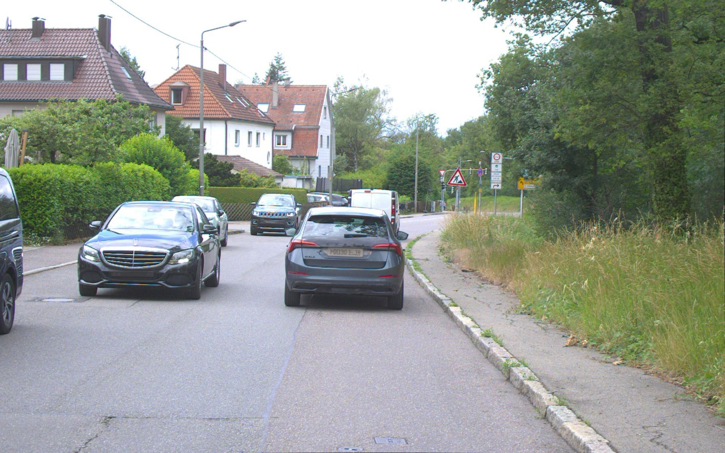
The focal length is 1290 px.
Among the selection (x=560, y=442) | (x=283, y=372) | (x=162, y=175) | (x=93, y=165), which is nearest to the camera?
(x=560, y=442)

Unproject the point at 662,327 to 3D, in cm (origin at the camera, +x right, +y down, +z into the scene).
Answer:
(284, 99, 1216)

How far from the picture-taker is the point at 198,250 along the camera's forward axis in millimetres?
19014

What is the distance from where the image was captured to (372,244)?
690 inches

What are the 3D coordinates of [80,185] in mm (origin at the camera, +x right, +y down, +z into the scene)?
(-7135, -921, 32992)

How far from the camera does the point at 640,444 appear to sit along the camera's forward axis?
26.2 feet

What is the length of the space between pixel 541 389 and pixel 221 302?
936cm

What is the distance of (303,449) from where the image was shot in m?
8.15

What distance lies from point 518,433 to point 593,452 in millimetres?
1164

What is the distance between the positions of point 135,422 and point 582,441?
3105 millimetres

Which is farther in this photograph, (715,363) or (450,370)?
(450,370)

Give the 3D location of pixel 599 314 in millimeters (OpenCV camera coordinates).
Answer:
(2565, 981, 13853)

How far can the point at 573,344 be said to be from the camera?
45.5 ft

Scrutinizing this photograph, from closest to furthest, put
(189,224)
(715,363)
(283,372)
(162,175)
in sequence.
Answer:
(715,363) → (283,372) → (189,224) → (162,175)

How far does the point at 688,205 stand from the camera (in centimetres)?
2800

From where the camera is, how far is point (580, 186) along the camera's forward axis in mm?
37169

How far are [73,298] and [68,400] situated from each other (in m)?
8.92

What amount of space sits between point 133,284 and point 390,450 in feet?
35.8

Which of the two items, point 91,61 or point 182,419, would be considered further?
point 91,61

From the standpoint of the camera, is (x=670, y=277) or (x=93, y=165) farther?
(x=93, y=165)

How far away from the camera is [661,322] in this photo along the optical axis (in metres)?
12.3

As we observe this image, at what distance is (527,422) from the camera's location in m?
9.40

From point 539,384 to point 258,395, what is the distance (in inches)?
90.4
